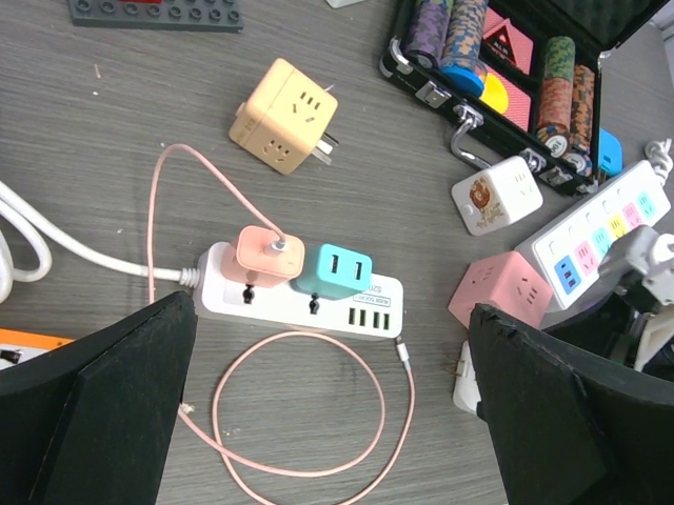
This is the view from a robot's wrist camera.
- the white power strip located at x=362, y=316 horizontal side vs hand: Right.
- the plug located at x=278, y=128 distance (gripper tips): 20.9cm.
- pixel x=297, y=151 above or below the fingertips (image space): Above.
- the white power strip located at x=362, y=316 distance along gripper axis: 10.6cm.
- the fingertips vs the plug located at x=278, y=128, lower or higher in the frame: Lower.
